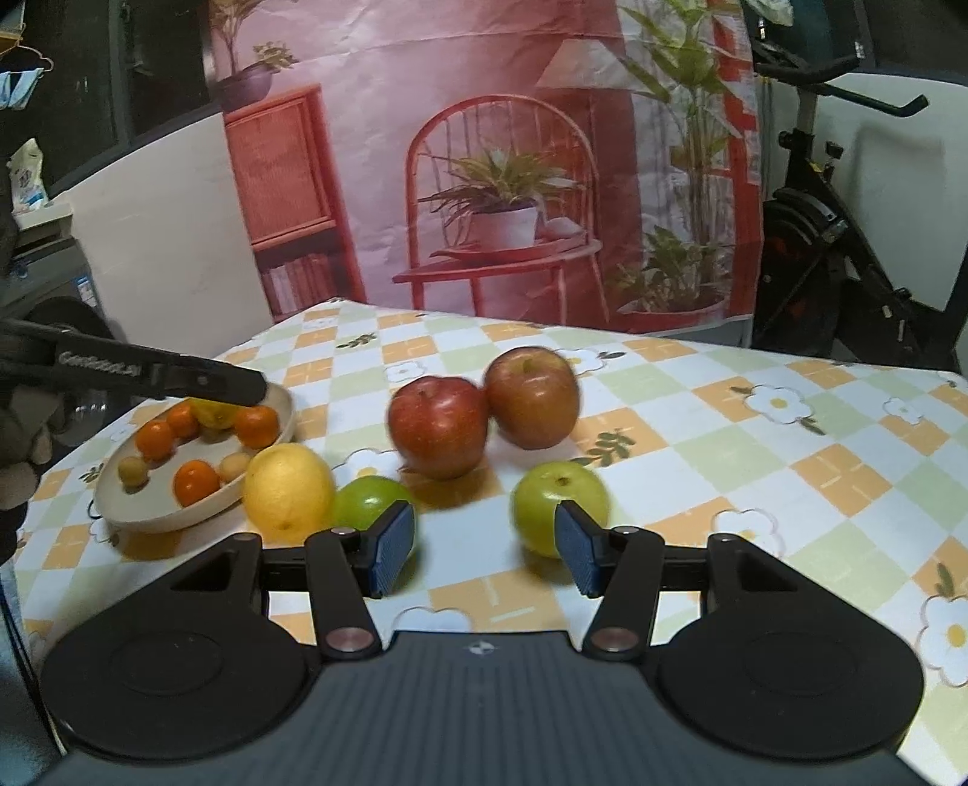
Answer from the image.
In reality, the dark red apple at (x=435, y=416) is 6 cm wide.
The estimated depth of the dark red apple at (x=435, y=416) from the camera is 24 cm.
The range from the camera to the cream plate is 23 cm.
